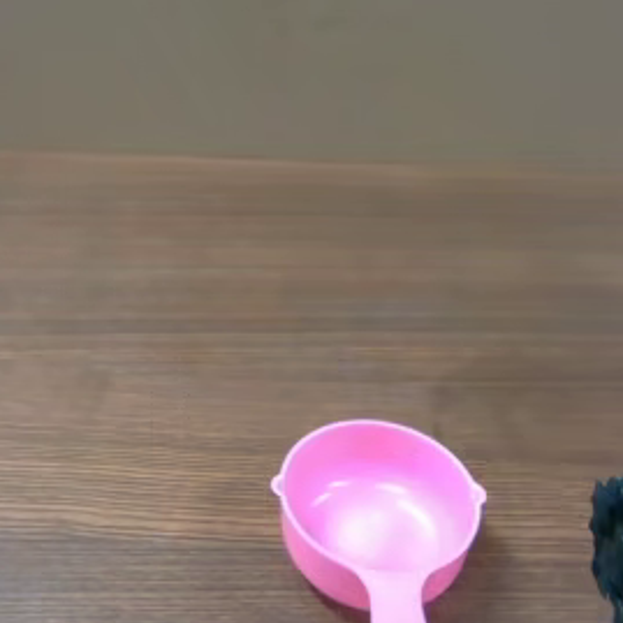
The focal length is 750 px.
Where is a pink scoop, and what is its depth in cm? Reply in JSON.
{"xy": [374, 487], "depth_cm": 31.0}
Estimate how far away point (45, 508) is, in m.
0.307
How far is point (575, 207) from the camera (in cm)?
56.7
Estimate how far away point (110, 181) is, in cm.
57.5
